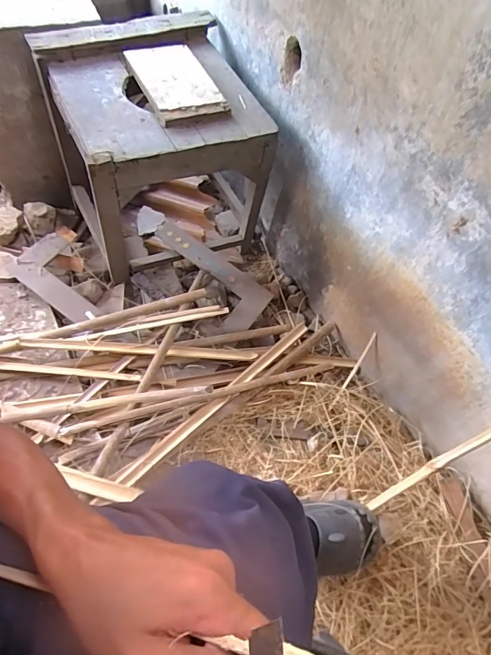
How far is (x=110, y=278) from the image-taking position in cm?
113.9

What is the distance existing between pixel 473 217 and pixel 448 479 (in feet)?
1.859

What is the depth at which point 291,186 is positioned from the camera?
3.484ft

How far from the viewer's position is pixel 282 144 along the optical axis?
1036 millimetres

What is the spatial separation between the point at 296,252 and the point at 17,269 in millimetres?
743

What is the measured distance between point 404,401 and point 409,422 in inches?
2.17

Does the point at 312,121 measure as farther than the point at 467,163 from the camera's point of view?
Yes

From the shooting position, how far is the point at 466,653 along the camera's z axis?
2.394ft

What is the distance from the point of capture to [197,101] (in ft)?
2.919

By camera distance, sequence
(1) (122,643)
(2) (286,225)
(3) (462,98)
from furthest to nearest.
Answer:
(2) (286,225), (3) (462,98), (1) (122,643)

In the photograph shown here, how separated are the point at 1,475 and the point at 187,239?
90.9 centimetres

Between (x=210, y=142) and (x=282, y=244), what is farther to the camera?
(x=282, y=244)

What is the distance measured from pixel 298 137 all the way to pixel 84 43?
0.530 meters

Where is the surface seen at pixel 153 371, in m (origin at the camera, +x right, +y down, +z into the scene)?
(-0.219, 0.105, 0.981)

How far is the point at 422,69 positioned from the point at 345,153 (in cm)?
22.4

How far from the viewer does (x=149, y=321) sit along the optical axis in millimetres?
1007

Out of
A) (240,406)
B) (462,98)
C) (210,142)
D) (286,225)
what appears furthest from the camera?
(286,225)

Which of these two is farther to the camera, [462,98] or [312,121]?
[312,121]

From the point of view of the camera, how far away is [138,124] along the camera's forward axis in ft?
2.816

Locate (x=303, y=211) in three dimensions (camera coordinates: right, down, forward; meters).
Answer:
(0.148, -0.295, 1.050)

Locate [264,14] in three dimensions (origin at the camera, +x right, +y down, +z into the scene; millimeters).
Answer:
(43, -694, 913)

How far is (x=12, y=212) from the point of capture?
113.8 centimetres

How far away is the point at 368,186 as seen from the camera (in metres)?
0.820
